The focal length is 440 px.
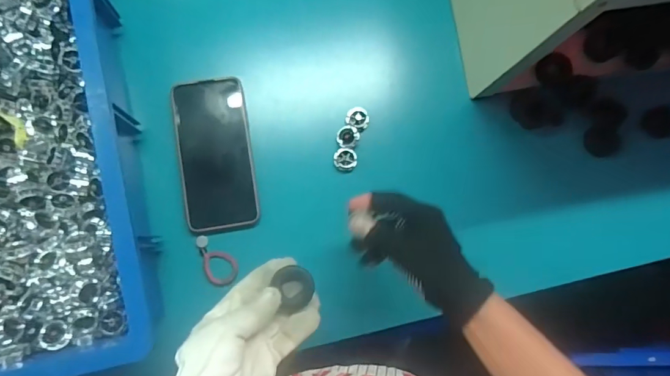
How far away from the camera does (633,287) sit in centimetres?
178.8

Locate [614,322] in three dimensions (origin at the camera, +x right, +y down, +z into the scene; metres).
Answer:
(1.189, 0.574, 1.874)

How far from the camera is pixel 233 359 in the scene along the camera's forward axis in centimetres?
33.3

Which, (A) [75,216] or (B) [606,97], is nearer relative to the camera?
(A) [75,216]

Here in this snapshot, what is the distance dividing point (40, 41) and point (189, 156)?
0.176 m

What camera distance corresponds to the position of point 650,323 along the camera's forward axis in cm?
176.4

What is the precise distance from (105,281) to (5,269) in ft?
0.263

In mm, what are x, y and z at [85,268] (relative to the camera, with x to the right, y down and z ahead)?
(-224, 72, 396)

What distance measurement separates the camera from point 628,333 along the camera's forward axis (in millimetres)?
1831

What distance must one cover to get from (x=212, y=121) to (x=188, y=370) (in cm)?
27.8

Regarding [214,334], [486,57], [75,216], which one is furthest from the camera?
[486,57]

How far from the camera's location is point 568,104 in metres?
0.551

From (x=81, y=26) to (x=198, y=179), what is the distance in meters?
0.182

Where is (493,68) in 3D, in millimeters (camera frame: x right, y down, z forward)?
(194, -147, 539)

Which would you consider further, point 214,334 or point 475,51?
point 475,51

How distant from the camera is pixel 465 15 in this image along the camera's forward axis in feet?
1.816

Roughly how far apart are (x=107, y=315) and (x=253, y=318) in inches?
5.96

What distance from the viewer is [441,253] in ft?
1.297

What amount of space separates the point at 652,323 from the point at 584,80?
5.545 feet

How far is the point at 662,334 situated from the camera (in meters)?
1.724

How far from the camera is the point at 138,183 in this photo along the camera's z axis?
49.9cm

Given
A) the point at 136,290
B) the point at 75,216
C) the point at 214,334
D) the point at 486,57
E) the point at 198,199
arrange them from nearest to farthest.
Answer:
1. the point at 214,334
2. the point at 136,290
3. the point at 75,216
4. the point at 198,199
5. the point at 486,57

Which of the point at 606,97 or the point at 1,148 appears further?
the point at 606,97
